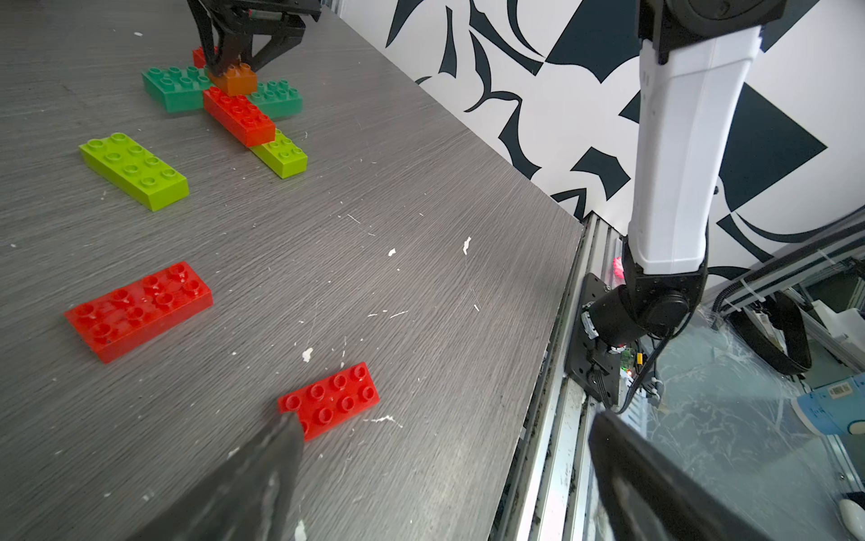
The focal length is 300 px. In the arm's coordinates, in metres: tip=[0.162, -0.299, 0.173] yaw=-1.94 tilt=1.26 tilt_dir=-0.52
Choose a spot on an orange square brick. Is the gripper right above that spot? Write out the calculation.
Orange square brick: pixel (239, 81)
Spot straight below the gripper: (336, 501)
Error right in the image ≈ -0.185 m
Error up in the image ≈ 0.308 m
Image right, in the arm's axes = (cos(yaw), sin(yaw)) = (cos(-1.94), sin(-1.94)) = (-0.361, -0.933)
Image up, in the arm's axes = (-sin(yaw), cos(yaw)) = (0.933, -0.361)
Move = error right × image right + error up × image up = -0.185 × (-0.361, -0.933) + 0.308 × (0.933, -0.361) = (0.354, 0.061) m
Goal = tip + move = (0.162, -0.299) + (0.354, 0.061) = (0.516, -0.238) m
Distance to move = √(0.354² + 0.061²) = 0.359 m
Lined up (within 0.02 m)? 0.359 ≥ 0.02, so no
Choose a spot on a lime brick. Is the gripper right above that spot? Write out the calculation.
Lime brick: pixel (277, 153)
Spot straight below the gripper: (336, 501)
Error right in the image ≈ -0.133 m
Error up in the image ≈ 0.274 m
Image right, in the arm's axes = (cos(yaw), sin(yaw)) = (cos(-1.94), sin(-1.94)) = (-0.361, -0.933)
Image up, in the arm's axes = (-sin(yaw), cos(yaw)) = (0.933, -0.361)
Move = error right × image right + error up × image up = -0.133 × (-0.361, -0.933) + 0.274 × (0.933, -0.361) = (0.304, 0.025) m
Goal = tip + move = (0.162, -0.299) + (0.304, 0.025) = (0.466, -0.274) m
Distance to move = √(0.304² + 0.025²) = 0.305 m
Lined up (within 0.02 m)? 0.305 ≥ 0.02, so no
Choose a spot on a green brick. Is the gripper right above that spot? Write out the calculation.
Green brick: pixel (118, 158)
Spot straight below the gripper: (336, 501)
Error right in the image ≈ -0.224 m
Error up in the image ≈ 0.191 m
Image right, in the arm's axes = (cos(yaw), sin(yaw)) = (cos(-1.94), sin(-1.94)) = (-0.361, -0.933)
Image up, in the arm's axes = (-sin(yaw), cos(yaw)) = (0.933, -0.361)
Move = error right × image right + error up × image up = -0.224 × (-0.361, -0.933) + 0.191 × (0.933, -0.361) = (0.259, 0.140) m
Goal = tip + move = (0.162, -0.299) + (0.259, 0.140) = (0.421, -0.159) m
Distance to move = √(0.259² + 0.140²) = 0.294 m
Lined up (within 0.02 m)? 0.294 ≥ 0.02, so no
